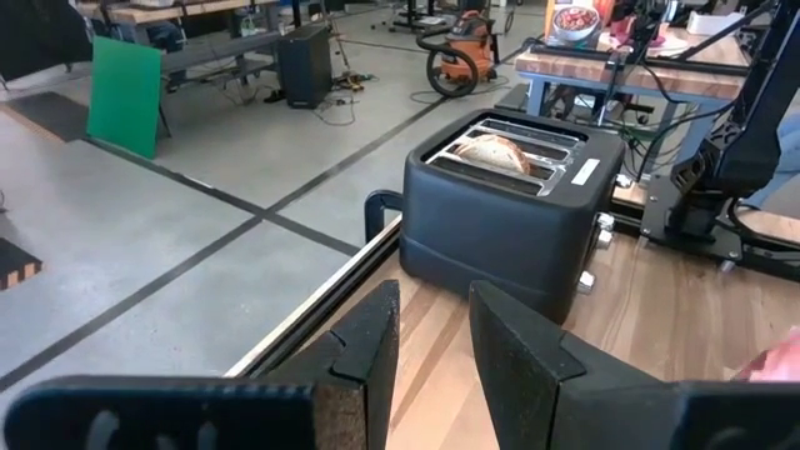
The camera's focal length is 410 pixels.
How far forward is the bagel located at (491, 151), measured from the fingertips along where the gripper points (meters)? 0.391
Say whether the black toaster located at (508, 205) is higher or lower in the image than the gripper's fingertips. higher
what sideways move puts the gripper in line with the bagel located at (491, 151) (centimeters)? 9.5 right
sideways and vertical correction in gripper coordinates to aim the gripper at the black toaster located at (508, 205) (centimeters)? 9.6 right / 6.4 down
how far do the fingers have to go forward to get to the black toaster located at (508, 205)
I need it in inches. 11.8
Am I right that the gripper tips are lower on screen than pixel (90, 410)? no
